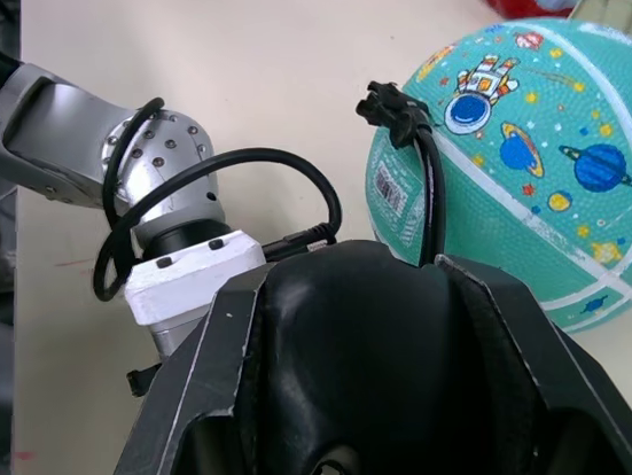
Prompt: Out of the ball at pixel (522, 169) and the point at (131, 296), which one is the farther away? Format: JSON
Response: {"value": "ball at pixel (522, 169)"}

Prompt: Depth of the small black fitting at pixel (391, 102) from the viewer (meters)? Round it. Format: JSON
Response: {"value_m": 0.20}

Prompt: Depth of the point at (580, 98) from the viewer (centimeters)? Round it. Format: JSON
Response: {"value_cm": 18}

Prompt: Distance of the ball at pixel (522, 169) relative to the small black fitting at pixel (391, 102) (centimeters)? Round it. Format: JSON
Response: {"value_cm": 6}

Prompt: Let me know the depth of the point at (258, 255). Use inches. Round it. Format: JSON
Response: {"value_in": 7}

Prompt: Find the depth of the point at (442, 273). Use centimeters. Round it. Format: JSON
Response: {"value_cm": 8}

